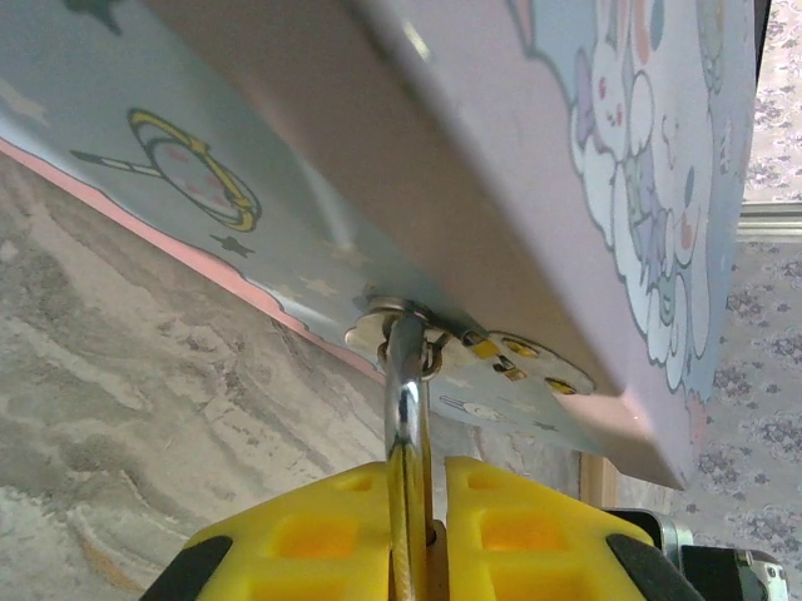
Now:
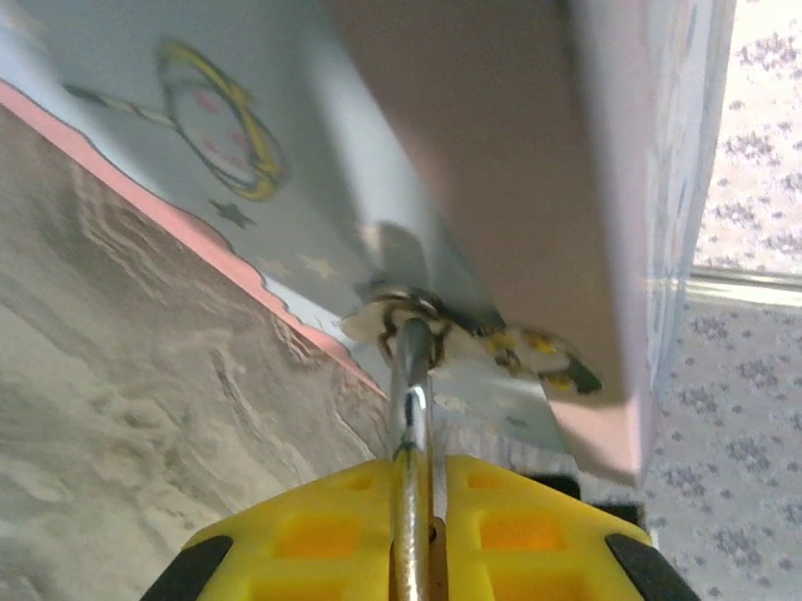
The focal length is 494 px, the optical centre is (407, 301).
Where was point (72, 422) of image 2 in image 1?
[143, 343]
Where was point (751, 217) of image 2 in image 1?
out of view
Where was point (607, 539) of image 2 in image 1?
on the gripper
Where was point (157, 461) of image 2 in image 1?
[219, 382]
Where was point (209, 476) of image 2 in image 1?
[268, 399]
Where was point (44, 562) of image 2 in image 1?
[136, 459]
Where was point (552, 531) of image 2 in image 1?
on the gripper
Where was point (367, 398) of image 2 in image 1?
hidden
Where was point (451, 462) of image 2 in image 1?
on the gripper
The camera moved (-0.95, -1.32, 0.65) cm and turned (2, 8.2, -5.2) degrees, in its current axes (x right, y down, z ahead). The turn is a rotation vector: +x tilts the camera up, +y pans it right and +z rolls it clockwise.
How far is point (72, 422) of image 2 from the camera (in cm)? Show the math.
Match in image 1: (143, 343)
Lens distortion: small
With the camera's turn undone = (143, 343) rotated by (-2, -8.2, 5.2) degrees = (39, 335)
Parallax in y = 335 - 422 = -87 px
Pixels from centre = 335 - 301 = 34 px
Depth = (focal length * move down - pixels from centre * move ahead) / parallax = (494 * (-1.32) - 34 * 0.65) / (-87) = (-652.08 - 22.1) / (-87) = -674.18 / (-87) = 7.7 cm
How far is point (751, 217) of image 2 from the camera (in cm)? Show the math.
Match in image 1: out of view, so can't triangulate
Estimated depth ≈ 63.5 cm
